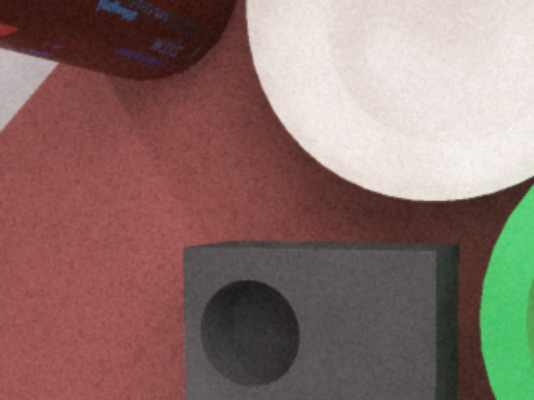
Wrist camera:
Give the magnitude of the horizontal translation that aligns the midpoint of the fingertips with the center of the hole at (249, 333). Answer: Roughly 5.3 centimeters
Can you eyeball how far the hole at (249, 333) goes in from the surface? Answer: Roughly 2.2 centimeters
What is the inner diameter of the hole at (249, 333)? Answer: Roughly 3.0 centimeters
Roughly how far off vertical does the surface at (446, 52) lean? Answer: Roughly 90°
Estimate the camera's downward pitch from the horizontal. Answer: Roughly 67°
